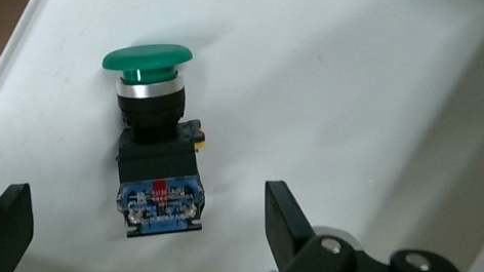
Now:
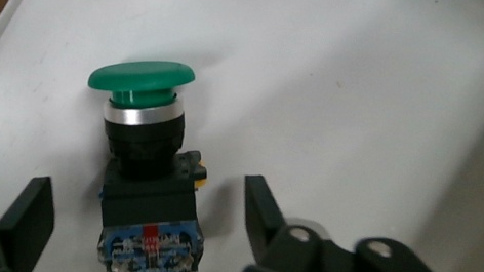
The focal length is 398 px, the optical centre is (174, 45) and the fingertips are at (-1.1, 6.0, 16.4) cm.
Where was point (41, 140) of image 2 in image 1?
[64, 114]
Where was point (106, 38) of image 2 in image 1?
[115, 26]
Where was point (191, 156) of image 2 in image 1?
[192, 124]
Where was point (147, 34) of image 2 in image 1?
[151, 21]
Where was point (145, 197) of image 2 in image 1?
[154, 157]
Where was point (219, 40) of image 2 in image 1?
[214, 24]
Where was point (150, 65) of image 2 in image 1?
[154, 47]
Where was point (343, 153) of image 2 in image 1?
[326, 119]
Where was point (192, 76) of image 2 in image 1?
[190, 56]
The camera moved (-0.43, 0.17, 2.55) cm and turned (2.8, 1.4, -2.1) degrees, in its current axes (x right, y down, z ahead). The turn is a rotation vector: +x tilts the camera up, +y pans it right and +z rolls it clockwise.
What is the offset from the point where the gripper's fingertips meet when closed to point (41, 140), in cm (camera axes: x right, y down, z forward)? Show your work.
Match in image 1: (64, 114)
Lens distortion: small, but there's too little parallax to triangulate reliably
Estimated depth ≈ 16.3 cm
Right of the camera = (x − centre x) × depth ÷ focal length = (41 − 174) × 16.3 ÷ 398 = -5.4 cm
Down from the camera = (y − centre y) × depth ÷ focal length = (140 − 45) × 16.3 ÷ 398 = 3.9 cm
Offset = (right, down, depth) − fingertips = (-5.4, 3.9, 16.3) − (-1.1, 6.0, 16.4) = (-4.3, -2.1, -0.1) cm
If I closed now, would that point be between the fingertips? no
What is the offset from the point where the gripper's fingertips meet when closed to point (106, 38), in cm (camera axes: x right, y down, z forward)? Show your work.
Match in image 1: (115, 26)
Lens distortion: small
Corrected for the turn = (115, 26) rotated by (-2.8, -1.4, 2.1) degrees = (105, 43)
Shift in y = 43 − 38 = 5 px, too small to triangulate
Estimated depth ≈ 16.3 cm
Right of the camera = (x − centre x) × depth ÷ focal length = (106 − 174) × 16.3 ÷ 398 = -2.8 cm
Down from the camera = (y − centre y) × depth ÷ focal length = (38 − 45) × 16.3 ÷ 398 = -0.3 cm
Offset = (right, down, depth) − fingertips = (-2.8, -0.3, 16.3) − (-1.1, 6.0, 16.4) = (-1.7, -6.3, -0.1) cm
If I closed now, would that point be between the fingertips? no
